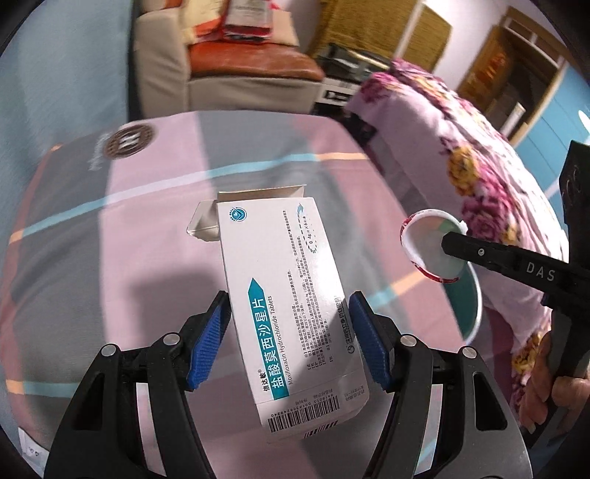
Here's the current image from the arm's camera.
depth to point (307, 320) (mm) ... 102
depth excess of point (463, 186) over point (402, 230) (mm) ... 274
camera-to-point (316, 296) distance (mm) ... 109
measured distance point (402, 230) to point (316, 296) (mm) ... 76
